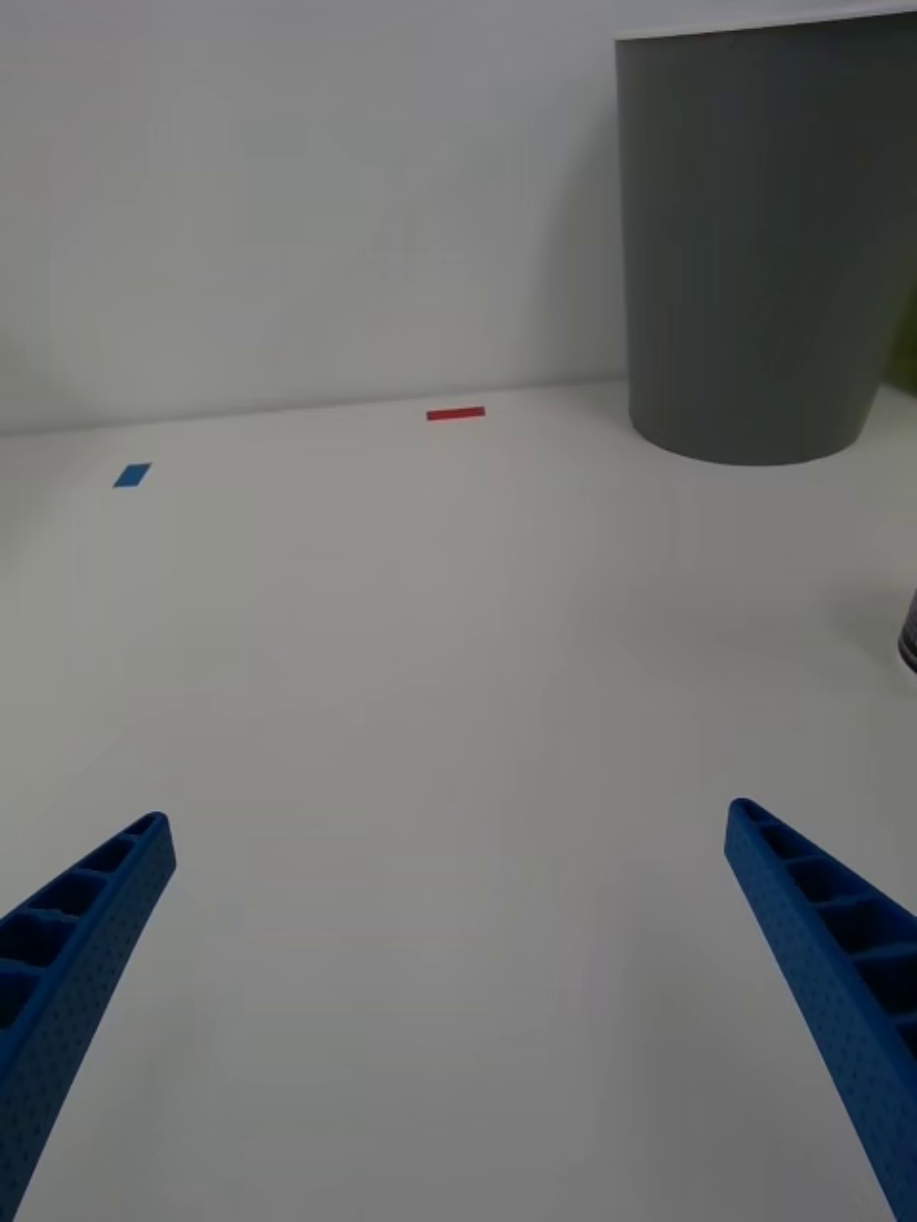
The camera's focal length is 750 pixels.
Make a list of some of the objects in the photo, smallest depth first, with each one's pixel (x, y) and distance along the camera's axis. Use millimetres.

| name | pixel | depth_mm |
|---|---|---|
| black cylindrical object | [768, 176] | 377 |
| blue tape piece | [132, 476] | 550 |

